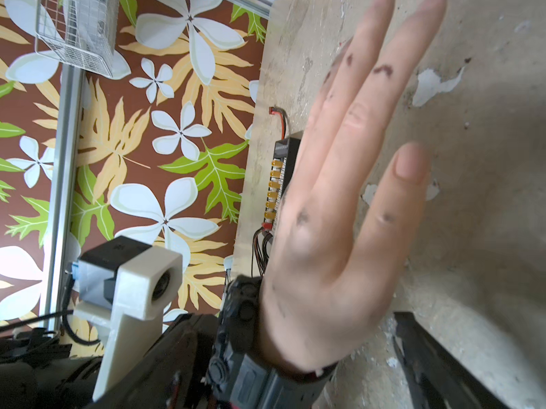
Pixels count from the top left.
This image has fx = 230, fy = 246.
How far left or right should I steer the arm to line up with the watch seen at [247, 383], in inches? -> left 0.9
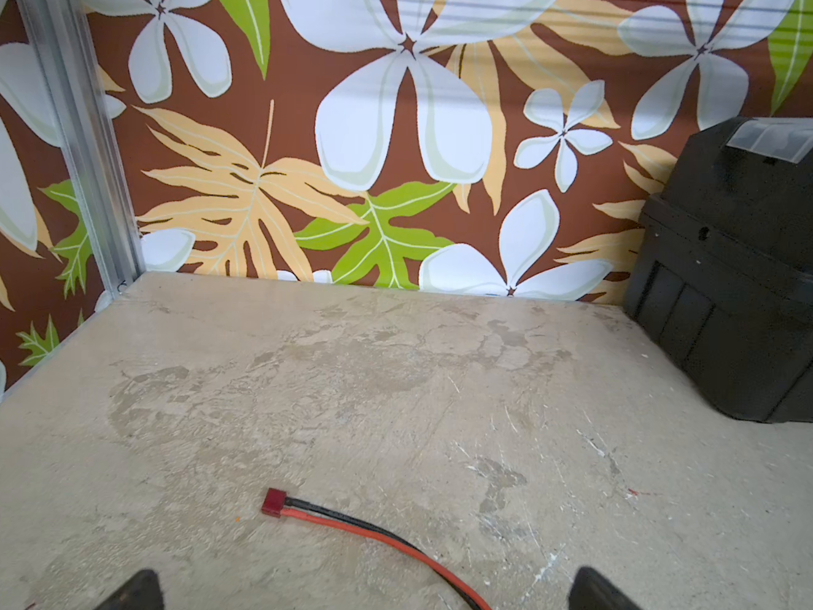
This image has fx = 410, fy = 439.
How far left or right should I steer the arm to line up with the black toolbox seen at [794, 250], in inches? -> right 11.1
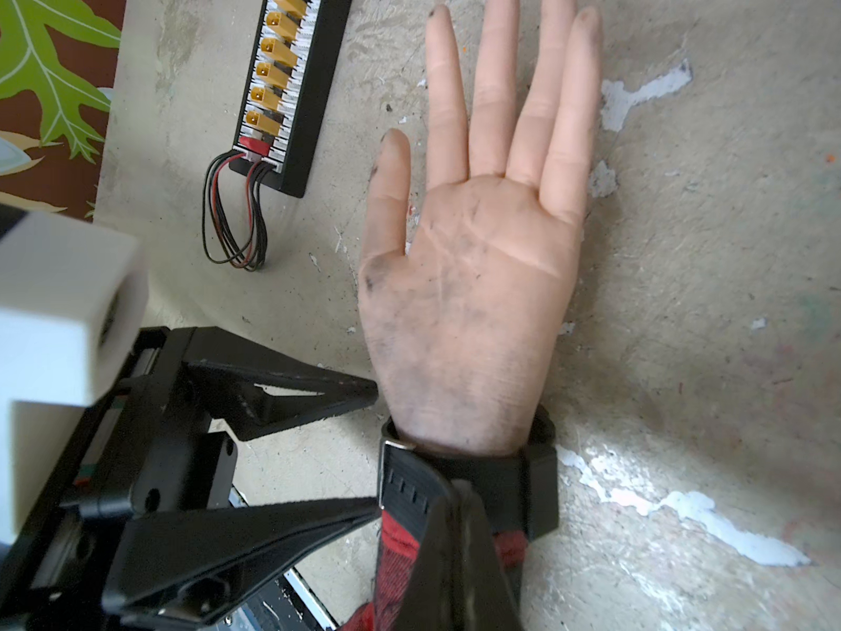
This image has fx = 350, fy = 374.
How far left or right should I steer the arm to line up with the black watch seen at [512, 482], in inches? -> right 0.8
